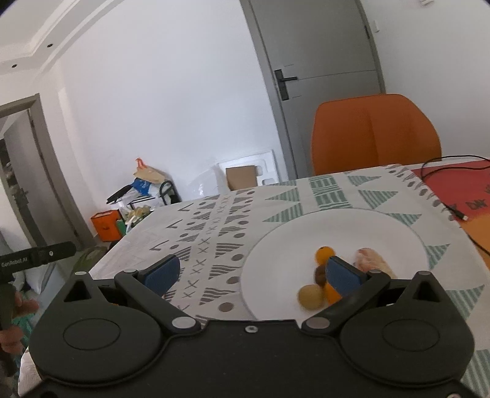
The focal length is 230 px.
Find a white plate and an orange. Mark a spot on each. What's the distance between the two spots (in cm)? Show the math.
White plate: at (281, 264), depth ≈ 27.4 cm
Orange: at (322, 253), depth ≈ 25.9 cm
Gap in the image plane ≈ 5.0 cm
Depth gap = 27.4 − 25.9 = 1.5 cm
Straight-line distance = √(gap in the image plane² + depth gap²) = √(5.0² + 1.5²) = 5.2 cm
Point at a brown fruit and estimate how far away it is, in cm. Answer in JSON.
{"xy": [310, 294], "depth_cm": 20.9}
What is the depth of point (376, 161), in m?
0.699
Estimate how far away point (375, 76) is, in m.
1.317
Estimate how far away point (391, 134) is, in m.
0.659
